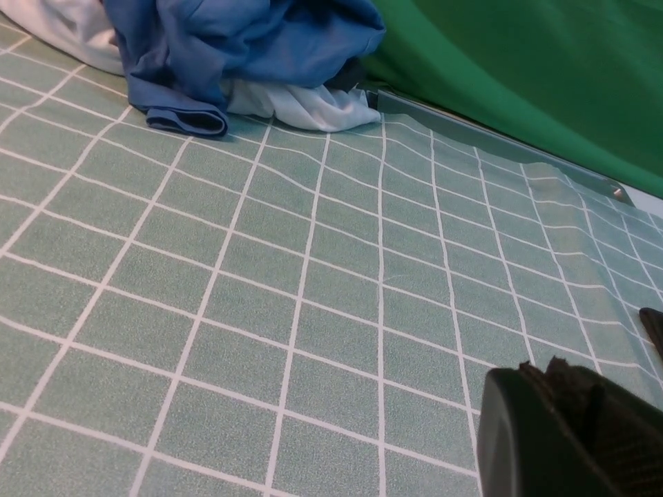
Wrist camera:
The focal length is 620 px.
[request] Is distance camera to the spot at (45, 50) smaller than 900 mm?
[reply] yes
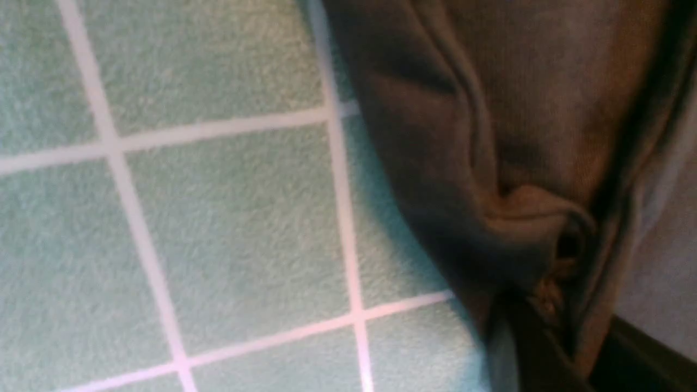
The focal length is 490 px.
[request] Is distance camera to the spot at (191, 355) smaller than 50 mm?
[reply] no
